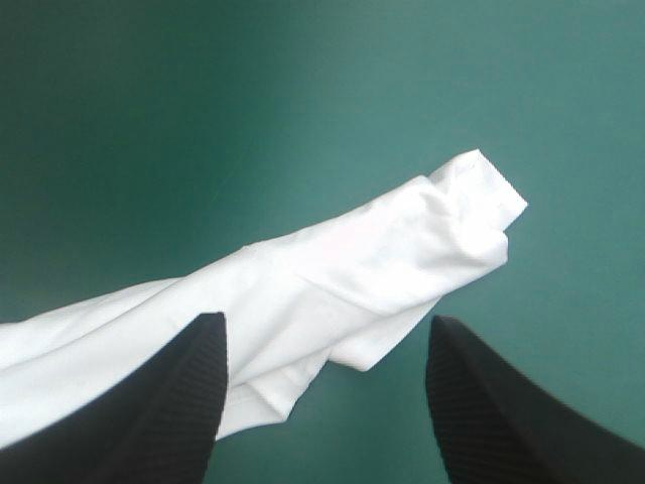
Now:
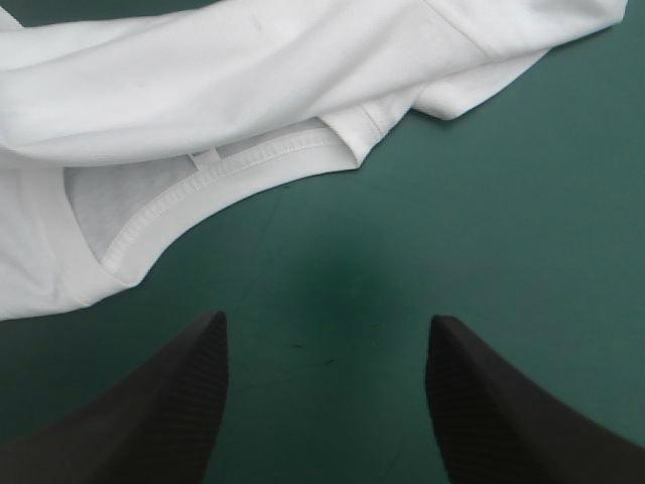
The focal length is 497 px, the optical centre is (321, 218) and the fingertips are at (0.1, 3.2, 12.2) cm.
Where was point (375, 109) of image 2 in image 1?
[292, 371]
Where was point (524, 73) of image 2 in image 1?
[425, 316]
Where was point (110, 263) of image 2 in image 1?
out of view
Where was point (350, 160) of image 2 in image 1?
[276, 416]
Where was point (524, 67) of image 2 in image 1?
[423, 313]
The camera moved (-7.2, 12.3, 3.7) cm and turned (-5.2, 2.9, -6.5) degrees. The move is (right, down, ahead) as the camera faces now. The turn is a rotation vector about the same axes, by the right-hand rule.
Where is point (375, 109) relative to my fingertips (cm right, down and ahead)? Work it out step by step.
Match in image 1: (292, 371)
Lens distortion: small
Corrected for the turn = (292, 371) rotated by (5.2, -2.9, 6.5) degrees = (253, 318)
Shift in y = 318 - 109 = 209 px
Pixels from centre = 318 - 218 = 100 px
Depth = (focal length · move down - pixels from centre · move ahead) / shift = (497 · 12.3 - 100 · 3.7) / 209 = (6113.1 - 370) / 209 = 5743.1 / 209 = 27.5 cm
Right of the camera = (x - centre x) · depth / focal length = (375 - 321) · 27.5 / 497 = 3.0 cm
Down from the camera = (y - centre y) · depth / focal length = (109 - 218) · 27.5 / 497 = -6.0 cm
From the fingertips = (right, down, depth) - fingertips = (3.0, -6.0, 27.5) - (0.1, 3.2, 12.2) = (2.9, -9.2, 15.3) cm
Would the fingertips close on that exact spot? no
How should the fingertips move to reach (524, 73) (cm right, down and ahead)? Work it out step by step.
Match in image 1: (425, 316)
Lens distortion: small
Corrected for the turn = (425, 316) rotated by (5.2, -2.9, 6.5) degrees = (389, 279)
Shift in y = 279 - 73 = 206 px
Pixels from centre = 279 - 218 = 61 px
Depth = (focal length · move down - pixels from centre · move ahead) / shift = (497 · 12.3 - 61 · 3.7) / 206 = (6113.1 - 225.7) / 206 = 5887.4 / 206 = 28.6 cm
Right of the camera = (x - centre x) · depth / focal length = (524 - 321) · 28.6 / 497 = 11.7 cm
Down from the camera = (y - centre y) · depth / focal length = (73 - 218) · 28.6 / 497 = -8.3 cm
From the fingertips = (right, down, depth) - fingertips = (11.7, -8.3, 28.6) - (0.1, 3.2, 12.2) = (11.6, -11.5, 16.4) cm
Would the fingertips close on that exact spot? no
